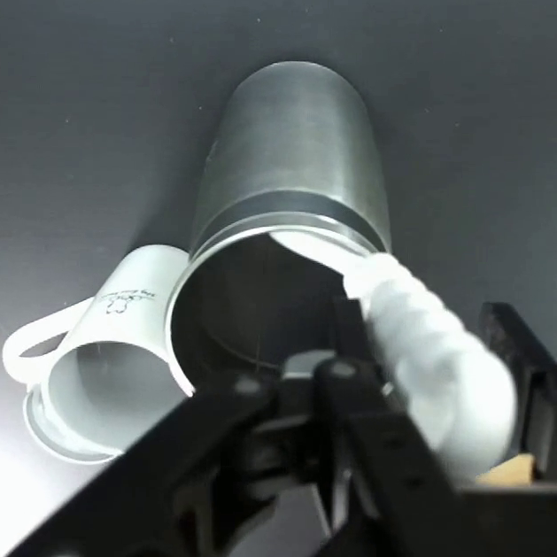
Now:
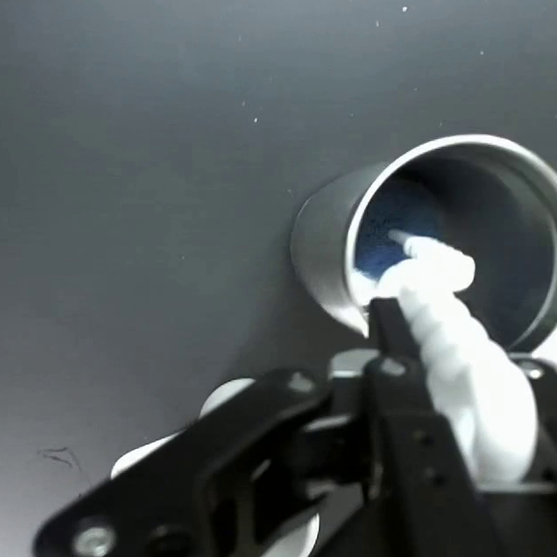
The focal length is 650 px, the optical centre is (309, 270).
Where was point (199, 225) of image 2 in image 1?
[78, 84]
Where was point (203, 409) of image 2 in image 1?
[113, 276]
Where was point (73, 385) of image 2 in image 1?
out of view
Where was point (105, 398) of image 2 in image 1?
[18, 267]
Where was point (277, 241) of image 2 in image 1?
[166, 99]
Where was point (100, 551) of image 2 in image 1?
on the gripper
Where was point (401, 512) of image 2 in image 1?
on the gripper
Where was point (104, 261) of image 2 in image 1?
out of view
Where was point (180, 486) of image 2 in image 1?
on the gripper
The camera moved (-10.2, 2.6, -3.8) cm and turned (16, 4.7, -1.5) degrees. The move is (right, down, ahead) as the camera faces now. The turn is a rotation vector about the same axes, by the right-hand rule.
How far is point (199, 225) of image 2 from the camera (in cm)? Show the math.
In image 1: (78, 84)
Lens distortion: small
With the camera's turn undone = (78, 84) rotated by (-16, -4.7, 1.5) degrees = (29, 261)
Shift in x = 29 − 199 = -170 px
Pixels from centre = 29 − 309 = -280 px
Depth = (focal length × move right − pixels from centre × move ahead) / shift = (650 × (-10.2) − (-280) × (-3.8)) / (-170) = (-6630 − 1064) / (-170) = -7694 / (-170) = 45.3 cm
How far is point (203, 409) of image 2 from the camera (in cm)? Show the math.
In image 1: (113, 276)
Lens distortion: small
With the camera's turn undone = (113, 276) rotated by (-16, -4.7, 1.5) degrees = (40, 460)
Shift in x = 40 − 203 = -163 px
Pixels from centre = 40 − 309 = -269 px
Depth = (focal length × move right − pixels from centre × move ahead) / shift = (650 × (-10.2) − (-269) × (-3.8)) / (-163) = (-6630 − 1022.2) / (-163) = -7652.2 / (-163) = 46.9 cm
